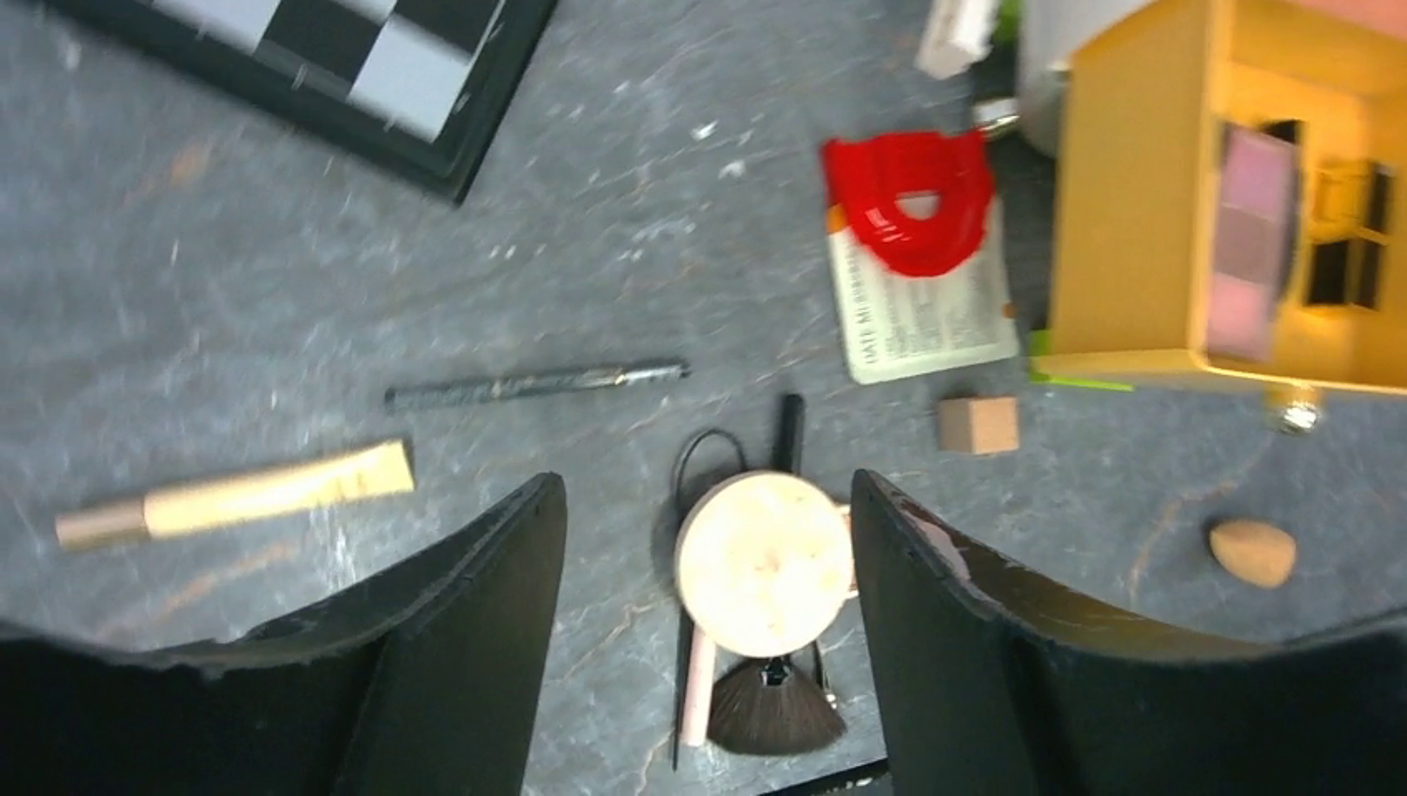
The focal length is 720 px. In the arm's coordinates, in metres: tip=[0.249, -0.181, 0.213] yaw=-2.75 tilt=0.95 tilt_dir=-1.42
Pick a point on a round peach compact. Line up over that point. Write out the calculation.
Round peach compact: at (764, 561)
Going straight down, the gripper lands at: (573, 453)
Offset right in the image ~ 0.088 m
Offset up in the image ~ -0.052 m
Image right, in the arm's axes = (cos(yaw), sin(yaw)) = (cos(-2.75), sin(-2.75)) = (-0.924, -0.382)
Image up, in the arm's axes = (-sin(yaw), cos(yaw)) = (0.382, -0.924)
Move = offset right * image right + offset up * image up = 0.088 * (-0.924, -0.382) + (-0.052) * (0.382, -0.924) = (-0.101, 0.014) m
Target = tip + move = (0.249, -0.181) + (-0.101, 0.014) = (0.148, -0.167) m
Distance to move = sqrt((-0.101)**2 + 0.014**2) = 0.102 m
Lined up already (within 0.02 m)? 0.102 >= 0.02, so no
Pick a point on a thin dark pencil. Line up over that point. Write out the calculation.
Thin dark pencil: at (531, 385)
Going straight down, the gripper lands at: (573, 453)
Offset right in the image ~ -0.020 m
Offset up in the image ~ 0.032 m
Image right, in the arm's axes = (cos(yaw), sin(yaw)) = (cos(-2.75), sin(-2.75)) = (-0.924, -0.382)
Image up, in the arm's axes = (-sin(yaw), cos(yaw)) = (0.382, -0.924)
Move = offset right * image right + offset up * image up = -0.020 * (-0.924, -0.382) + 0.032 * (0.382, -0.924) = (0.031, -0.022) m
Target = tip + move = (0.249, -0.181) + (0.031, -0.022) = (0.280, -0.203) m
Distance to move = sqrt(0.031**2 + (-0.022)**2) = 0.038 m
Lined up already (within 0.02 m)? 0.038 >= 0.02, so no
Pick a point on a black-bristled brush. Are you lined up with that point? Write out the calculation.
Black-bristled brush: at (772, 713)
Going straight down, the gripper lands at: (573, 453)
Offset right in the image ~ 0.099 m
Offset up in the image ~ -0.135 m
Image right, in the arm's axes = (cos(yaw), sin(yaw)) = (cos(-2.75), sin(-2.75)) = (-0.924, -0.382)
Image up, in the arm's axes = (-sin(yaw), cos(yaw)) = (0.382, -0.924)
Move = offset right * image right + offset up * image up = 0.099 * (-0.924, -0.382) + (-0.135) * (0.382, -0.924) = (-0.143, 0.087) m
Target = tip + move = (0.249, -0.181) + (-0.143, 0.087) = (0.106, -0.094) m
Distance to move = sqrt((-0.143)**2 + 0.087**2) = 0.167 m
Lined up (within 0.02 m)? 0.167 >= 0.02, so no
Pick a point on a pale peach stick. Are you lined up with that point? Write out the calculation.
Pale peach stick: at (699, 694)
Going straight down, the gripper lands at: (573, 453)
Offset right in the image ~ 0.061 m
Offset up in the image ~ -0.120 m
Image right, in the arm's axes = (cos(yaw), sin(yaw)) = (cos(-2.75), sin(-2.75)) = (-0.924, -0.382)
Image up, in the arm's axes = (-sin(yaw), cos(yaw)) = (0.382, -0.924)
Move = offset right * image right + offset up * image up = 0.061 * (-0.924, -0.382) + (-0.120) * (0.382, -0.924) = (-0.102, 0.088) m
Target = tip + move = (0.249, -0.181) + (-0.102, 0.088) = (0.147, -0.093) m
Distance to move = sqrt((-0.102)**2 + 0.088**2) = 0.135 m
Lined up (within 0.02 m)? 0.135 >= 0.02, so no
